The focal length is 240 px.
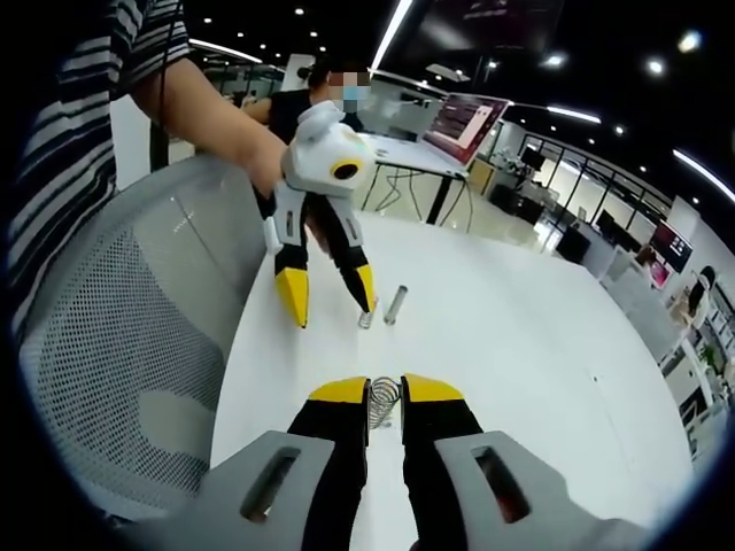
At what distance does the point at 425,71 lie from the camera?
3925mm

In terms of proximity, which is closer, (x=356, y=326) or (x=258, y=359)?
(x=258, y=359)

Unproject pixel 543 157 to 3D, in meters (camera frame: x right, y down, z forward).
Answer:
(3.279, -2.275, 3.567)

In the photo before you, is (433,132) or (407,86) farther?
(407,86)

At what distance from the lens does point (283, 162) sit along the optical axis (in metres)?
0.20

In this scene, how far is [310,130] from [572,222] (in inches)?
213.72

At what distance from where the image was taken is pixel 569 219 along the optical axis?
377.7cm

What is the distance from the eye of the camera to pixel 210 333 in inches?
9.11

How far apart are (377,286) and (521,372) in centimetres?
25.8

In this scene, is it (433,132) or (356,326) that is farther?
(433,132)

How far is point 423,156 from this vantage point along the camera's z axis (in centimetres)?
62.9

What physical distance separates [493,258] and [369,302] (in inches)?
18.03

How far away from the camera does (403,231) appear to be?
0.55 meters

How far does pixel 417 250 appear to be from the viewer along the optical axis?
494 millimetres

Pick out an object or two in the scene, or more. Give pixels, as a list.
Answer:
- spring [385, 396]

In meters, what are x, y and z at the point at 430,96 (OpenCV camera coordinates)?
(1.164, -3.876, 4.238)

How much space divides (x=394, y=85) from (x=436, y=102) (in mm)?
1000

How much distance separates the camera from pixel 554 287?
55.5 cm
